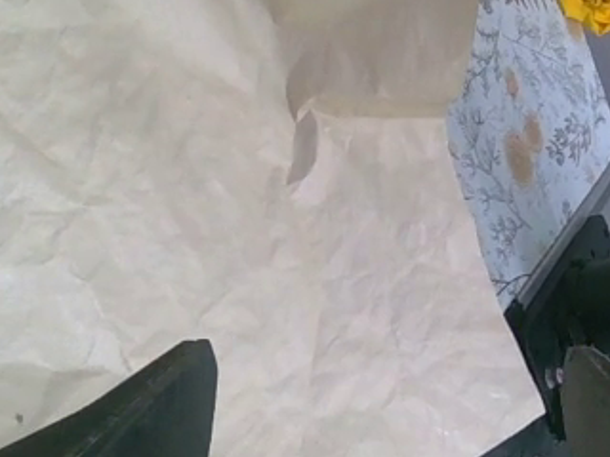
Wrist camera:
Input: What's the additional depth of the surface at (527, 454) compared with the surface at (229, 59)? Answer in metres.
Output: approx. 0.121m
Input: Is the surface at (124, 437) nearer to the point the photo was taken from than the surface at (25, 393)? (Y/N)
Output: Y
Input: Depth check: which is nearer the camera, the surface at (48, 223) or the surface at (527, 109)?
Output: the surface at (48, 223)
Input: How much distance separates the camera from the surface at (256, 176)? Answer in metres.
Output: approx. 0.319m
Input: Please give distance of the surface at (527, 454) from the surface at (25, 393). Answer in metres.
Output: approx. 0.296m
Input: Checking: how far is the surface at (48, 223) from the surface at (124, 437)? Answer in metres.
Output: approx. 0.155m
